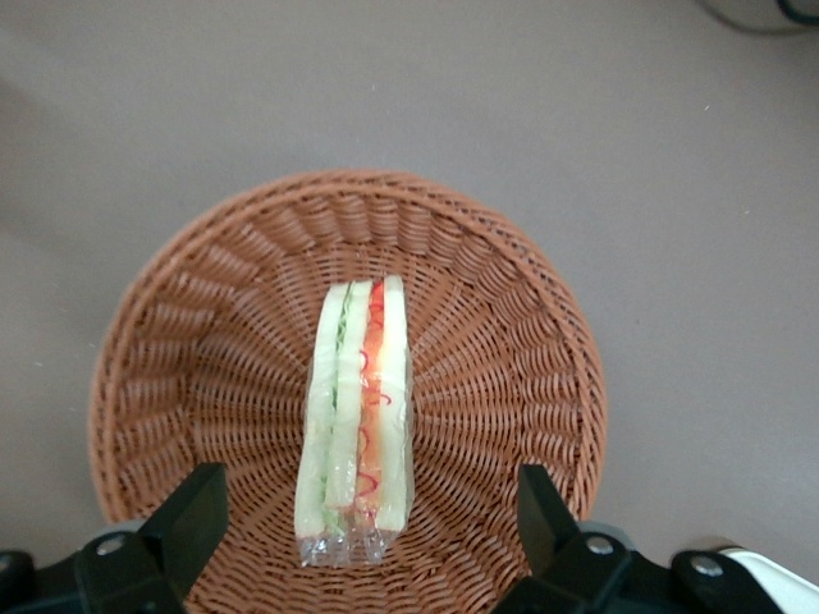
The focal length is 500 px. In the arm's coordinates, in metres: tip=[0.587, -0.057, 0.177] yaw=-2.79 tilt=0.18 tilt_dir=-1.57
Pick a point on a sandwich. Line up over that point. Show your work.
Sandwich: pixel (355, 421)
Spot straight below the gripper: (377, 426)
Gap right in the picture: about -0.010 m
Gap up in the picture: about 0.003 m
Picture right, in the arm's axes = (cos(yaw), sin(yaw)) = (cos(-2.79), sin(-2.79)) = (-0.939, -0.344)
Picture up, in the arm's axes = (-sin(yaw), cos(yaw)) = (0.344, -0.939)
Move = gap right * picture right + gap up * picture up = -0.010 * (-0.939, -0.344) + 0.003 * (0.344, -0.939) = (0.010, 0.001) m
Goal = tip + move = (0.587, -0.057) + (0.010, 0.001) = (0.597, -0.056) m
Distance to move = sqrt(0.010^2 + 0.001^2) = 0.010 m
Lined up before moving (within 0.02 m)? 0.010 < 0.02, so yes
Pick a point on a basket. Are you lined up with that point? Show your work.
Basket: pixel (166, 347)
Spot straight below the gripper: (377, 426)
Gap right in the picture: about -0.127 m
Gap up in the picture: about 0.035 m
Picture right, in the arm's axes = (cos(yaw), sin(yaw)) = (cos(-2.79), sin(-2.79)) = (-0.939, -0.344)
Picture up, in the arm's axes = (-sin(yaw), cos(yaw)) = (0.344, -0.939)
Move = gap right * picture right + gap up * picture up = -0.127 * (-0.939, -0.344) + 0.035 * (0.344, -0.939) = (0.131, 0.011) m
Goal = tip + move = (0.587, -0.057) + (0.131, 0.011) = (0.718, -0.046) m
Distance to move = sqrt(0.131^2 + 0.011^2) = 0.131 m
Lined up (within 0.02 m)? 0.131 >= 0.02, so no
